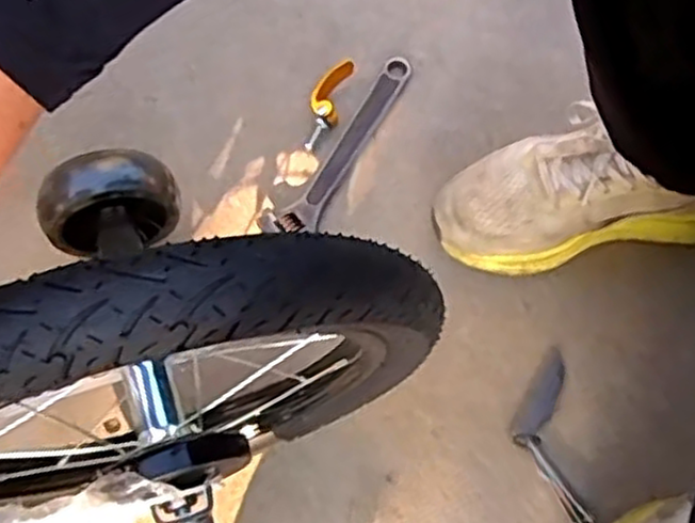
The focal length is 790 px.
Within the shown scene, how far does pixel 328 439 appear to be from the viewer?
61.1 cm

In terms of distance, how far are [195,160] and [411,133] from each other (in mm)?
195

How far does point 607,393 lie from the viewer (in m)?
0.613

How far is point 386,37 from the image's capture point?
29.17 inches

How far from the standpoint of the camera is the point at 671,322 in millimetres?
632

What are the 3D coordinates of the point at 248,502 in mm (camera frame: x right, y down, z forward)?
(-74, 180, 595)

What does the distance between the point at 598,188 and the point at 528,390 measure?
0.167 m

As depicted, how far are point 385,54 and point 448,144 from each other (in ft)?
0.364

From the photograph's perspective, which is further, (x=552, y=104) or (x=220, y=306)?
(x=552, y=104)

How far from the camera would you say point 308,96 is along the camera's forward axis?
725mm

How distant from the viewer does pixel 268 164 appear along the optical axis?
0.699 meters

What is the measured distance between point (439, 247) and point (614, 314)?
155 mm

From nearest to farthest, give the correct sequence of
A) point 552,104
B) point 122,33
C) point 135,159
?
point 122,33
point 135,159
point 552,104

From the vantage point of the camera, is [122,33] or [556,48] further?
[556,48]

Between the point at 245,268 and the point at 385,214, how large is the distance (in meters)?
0.357

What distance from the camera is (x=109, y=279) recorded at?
29.9cm

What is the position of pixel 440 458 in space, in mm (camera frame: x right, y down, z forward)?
(72, 151, 601)

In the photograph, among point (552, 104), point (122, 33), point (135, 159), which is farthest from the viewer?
point (552, 104)

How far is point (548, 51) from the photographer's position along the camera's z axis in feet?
2.370

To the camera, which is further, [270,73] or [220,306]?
[270,73]

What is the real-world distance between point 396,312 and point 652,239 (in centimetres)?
35.9

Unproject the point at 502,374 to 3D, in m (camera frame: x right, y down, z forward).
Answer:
(0.124, 0.090, 0.623)

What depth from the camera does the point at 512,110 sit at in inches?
27.68
